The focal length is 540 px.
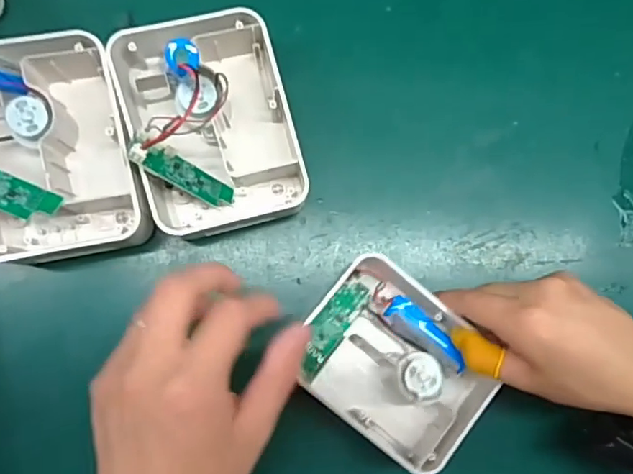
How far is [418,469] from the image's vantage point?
32.3cm

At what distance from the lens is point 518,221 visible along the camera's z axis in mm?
402

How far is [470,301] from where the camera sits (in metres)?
0.332

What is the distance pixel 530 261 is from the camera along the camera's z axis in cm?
39.9

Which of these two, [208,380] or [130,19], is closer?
[208,380]

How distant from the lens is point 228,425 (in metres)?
0.253

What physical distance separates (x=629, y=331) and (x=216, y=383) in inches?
9.65

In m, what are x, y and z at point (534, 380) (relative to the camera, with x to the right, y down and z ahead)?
(0.133, 0.088, 0.308)

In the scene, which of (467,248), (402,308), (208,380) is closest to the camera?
(208,380)

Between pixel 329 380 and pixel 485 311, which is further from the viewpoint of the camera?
pixel 329 380

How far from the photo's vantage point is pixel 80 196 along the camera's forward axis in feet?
1.264

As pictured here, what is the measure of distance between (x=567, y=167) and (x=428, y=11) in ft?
0.513

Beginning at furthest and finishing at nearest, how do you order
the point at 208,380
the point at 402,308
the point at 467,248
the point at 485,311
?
the point at 467,248 > the point at 402,308 > the point at 485,311 > the point at 208,380

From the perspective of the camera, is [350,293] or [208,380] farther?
[350,293]

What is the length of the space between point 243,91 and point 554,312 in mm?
256

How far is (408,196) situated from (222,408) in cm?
21.7

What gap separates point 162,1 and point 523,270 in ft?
1.055

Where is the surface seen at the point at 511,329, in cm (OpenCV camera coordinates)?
(11.6, 5.5, 30.7)

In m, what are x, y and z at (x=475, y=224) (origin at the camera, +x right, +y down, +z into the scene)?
(0.121, -0.008, 0.400)

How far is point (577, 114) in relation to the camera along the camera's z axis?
413 mm

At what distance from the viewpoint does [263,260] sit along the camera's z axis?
1.282ft

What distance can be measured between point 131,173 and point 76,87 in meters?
0.088

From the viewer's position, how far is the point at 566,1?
42.7 centimetres
